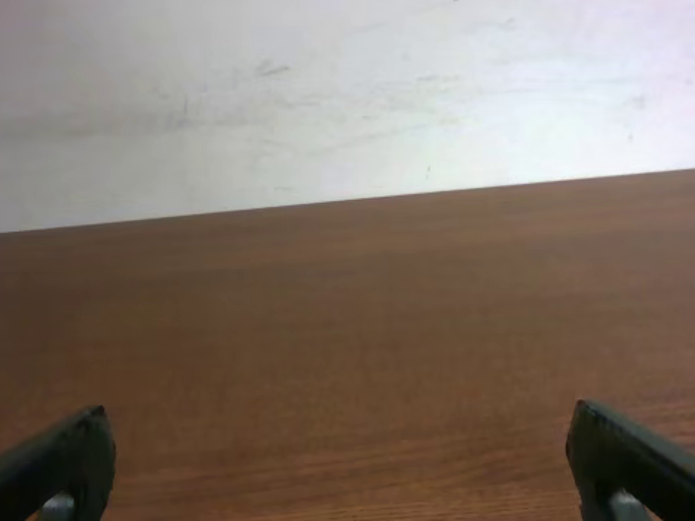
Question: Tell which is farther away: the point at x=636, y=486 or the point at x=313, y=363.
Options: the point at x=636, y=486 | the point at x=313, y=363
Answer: the point at x=313, y=363

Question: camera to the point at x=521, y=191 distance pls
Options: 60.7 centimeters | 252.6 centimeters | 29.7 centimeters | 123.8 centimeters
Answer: 60.7 centimeters

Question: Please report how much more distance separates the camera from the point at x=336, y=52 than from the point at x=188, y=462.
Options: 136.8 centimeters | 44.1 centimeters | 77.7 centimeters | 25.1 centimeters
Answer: 25.1 centimeters

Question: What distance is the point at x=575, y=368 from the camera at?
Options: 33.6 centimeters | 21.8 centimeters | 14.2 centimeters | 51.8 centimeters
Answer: 33.6 centimeters

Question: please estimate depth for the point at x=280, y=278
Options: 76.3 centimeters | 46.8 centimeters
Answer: 46.8 centimeters

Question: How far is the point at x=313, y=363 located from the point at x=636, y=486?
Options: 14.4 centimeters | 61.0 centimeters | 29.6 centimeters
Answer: 29.6 centimeters

